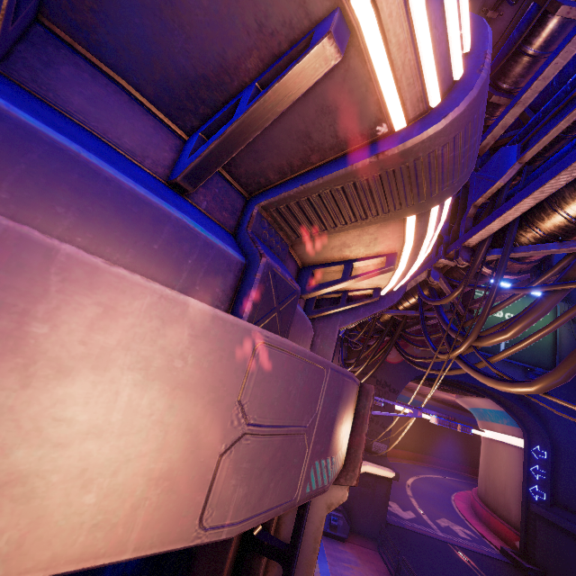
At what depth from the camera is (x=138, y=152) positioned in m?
1.17

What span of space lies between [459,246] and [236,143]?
218 inches

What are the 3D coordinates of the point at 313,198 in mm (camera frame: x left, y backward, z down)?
(-136, -1532, -476)

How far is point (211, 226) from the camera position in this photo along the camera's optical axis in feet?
4.46

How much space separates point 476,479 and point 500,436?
35078 mm

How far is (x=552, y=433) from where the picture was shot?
21859 mm

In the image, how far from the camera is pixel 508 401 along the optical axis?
23.8m

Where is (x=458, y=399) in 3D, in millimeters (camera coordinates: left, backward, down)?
(-20412, -34469, 13303)

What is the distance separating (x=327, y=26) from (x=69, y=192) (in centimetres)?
95

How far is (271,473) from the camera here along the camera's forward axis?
109cm

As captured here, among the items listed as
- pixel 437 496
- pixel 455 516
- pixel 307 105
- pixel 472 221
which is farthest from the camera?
pixel 437 496

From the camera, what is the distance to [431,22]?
1009 millimetres

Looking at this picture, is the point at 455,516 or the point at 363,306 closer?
the point at 363,306

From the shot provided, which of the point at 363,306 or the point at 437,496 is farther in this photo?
the point at 437,496

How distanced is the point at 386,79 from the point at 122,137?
3.42 feet

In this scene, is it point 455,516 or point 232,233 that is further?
point 455,516

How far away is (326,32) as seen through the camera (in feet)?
2.93

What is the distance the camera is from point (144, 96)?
3.84 ft

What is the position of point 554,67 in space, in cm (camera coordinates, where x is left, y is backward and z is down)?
(-398, -429, -328)

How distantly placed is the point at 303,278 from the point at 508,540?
34537mm

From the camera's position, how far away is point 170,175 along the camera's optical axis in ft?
4.14

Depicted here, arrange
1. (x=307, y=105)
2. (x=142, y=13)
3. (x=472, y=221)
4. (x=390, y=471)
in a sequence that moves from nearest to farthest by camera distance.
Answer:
1. (x=142, y=13)
2. (x=307, y=105)
3. (x=472, y=221)
4. (x=390, y=471)

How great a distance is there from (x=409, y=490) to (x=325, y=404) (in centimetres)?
3985
